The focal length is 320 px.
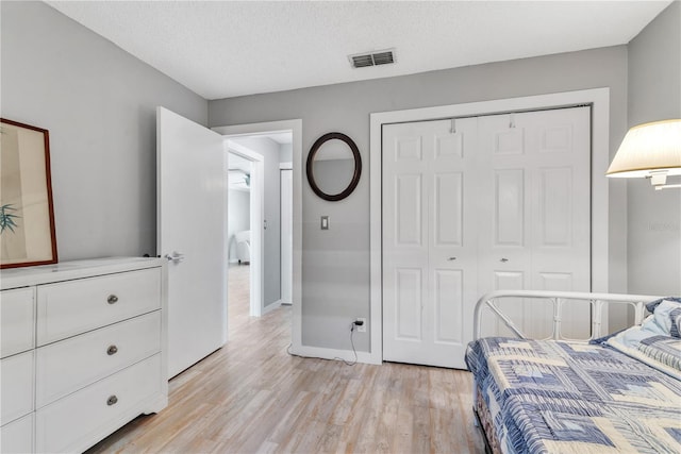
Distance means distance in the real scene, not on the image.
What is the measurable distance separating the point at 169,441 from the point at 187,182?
1.79 metres

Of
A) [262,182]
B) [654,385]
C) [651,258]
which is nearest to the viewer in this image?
[654,385]

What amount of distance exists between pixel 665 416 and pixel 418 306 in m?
1.70

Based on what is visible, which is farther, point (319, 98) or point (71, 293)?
point (319, 98)

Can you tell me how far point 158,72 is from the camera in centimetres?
253

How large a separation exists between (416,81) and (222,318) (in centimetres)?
276

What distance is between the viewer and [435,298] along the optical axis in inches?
102

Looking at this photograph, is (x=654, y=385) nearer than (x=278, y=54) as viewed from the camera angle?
Yes

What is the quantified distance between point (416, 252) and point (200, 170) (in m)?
1.97

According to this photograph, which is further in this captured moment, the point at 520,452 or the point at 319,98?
the point at 319,98

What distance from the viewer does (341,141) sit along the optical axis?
278 centimetres

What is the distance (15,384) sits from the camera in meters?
1.27

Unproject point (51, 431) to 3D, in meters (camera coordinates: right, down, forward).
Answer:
(-1.27, 0.90, 1.40)

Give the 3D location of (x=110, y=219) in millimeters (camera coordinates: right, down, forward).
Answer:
(-1561, -50, 2152)

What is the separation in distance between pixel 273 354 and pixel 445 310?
5.16 ft

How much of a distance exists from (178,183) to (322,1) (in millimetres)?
1649

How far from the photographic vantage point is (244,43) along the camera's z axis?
2.15 metres

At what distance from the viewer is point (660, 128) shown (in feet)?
4.17

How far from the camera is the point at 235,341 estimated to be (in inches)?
127

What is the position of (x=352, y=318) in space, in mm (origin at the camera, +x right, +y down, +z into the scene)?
(106, 795, 2760)

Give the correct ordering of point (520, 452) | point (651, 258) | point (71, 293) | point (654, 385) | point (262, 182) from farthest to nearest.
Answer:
point (262, 182)
point (651, 258)
point (71, 293)
point (654, 385)
point (520, 452)

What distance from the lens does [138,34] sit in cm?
206

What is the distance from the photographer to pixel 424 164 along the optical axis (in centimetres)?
261
